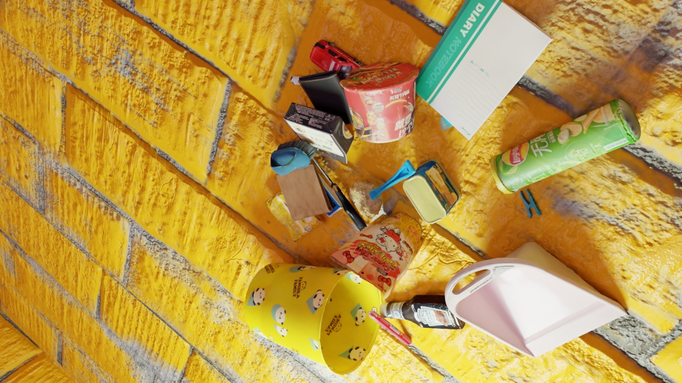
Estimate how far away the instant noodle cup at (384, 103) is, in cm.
87.6
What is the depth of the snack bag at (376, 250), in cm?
95.8
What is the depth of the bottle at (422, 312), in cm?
108.1
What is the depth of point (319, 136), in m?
0.967
